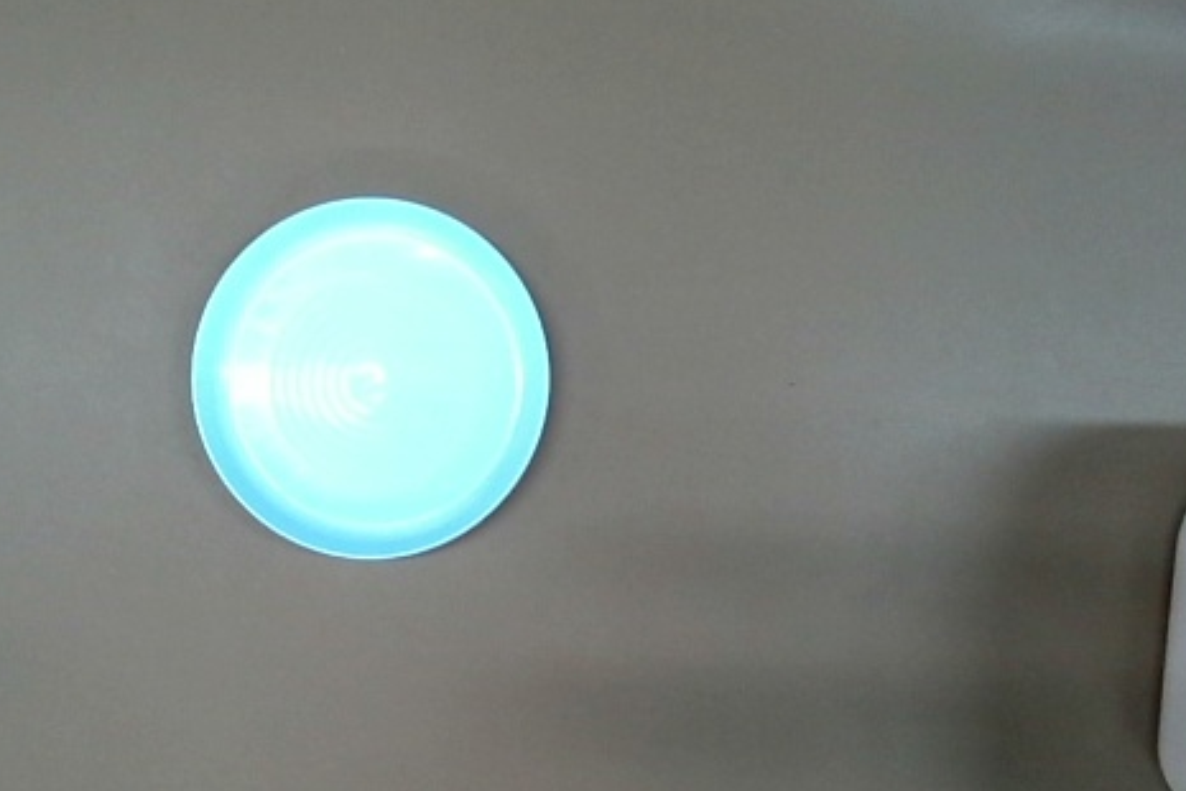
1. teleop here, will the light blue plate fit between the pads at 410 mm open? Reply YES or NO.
YES.
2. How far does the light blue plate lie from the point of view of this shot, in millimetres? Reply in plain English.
Maybe 521 mm.
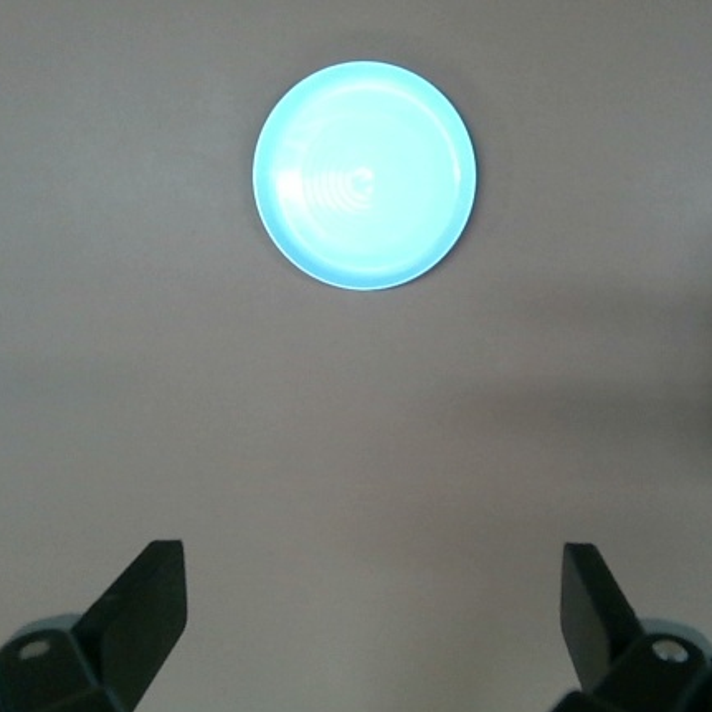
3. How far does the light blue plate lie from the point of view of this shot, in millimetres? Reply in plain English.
Maybe 541 mm.
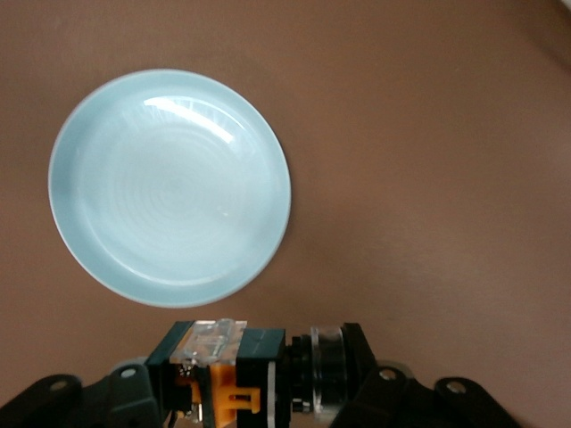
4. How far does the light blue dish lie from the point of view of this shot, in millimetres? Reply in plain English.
Maybe 280 mm.
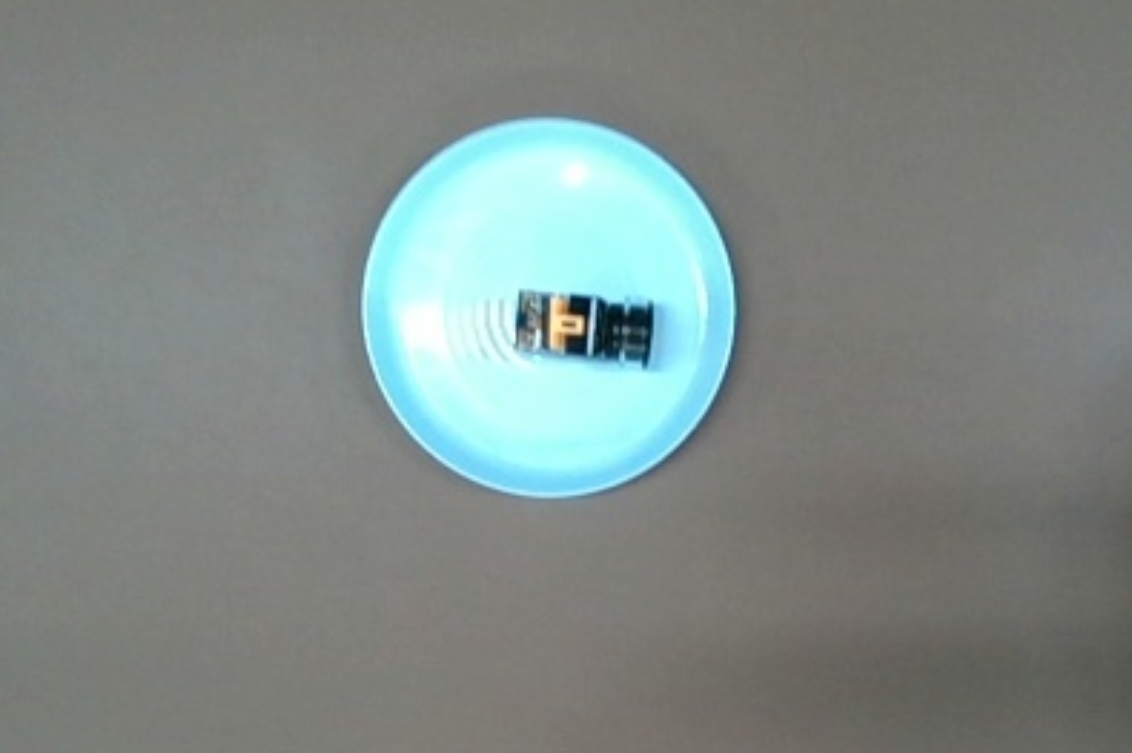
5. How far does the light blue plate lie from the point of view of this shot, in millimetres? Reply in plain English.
Maybe 557 mm.
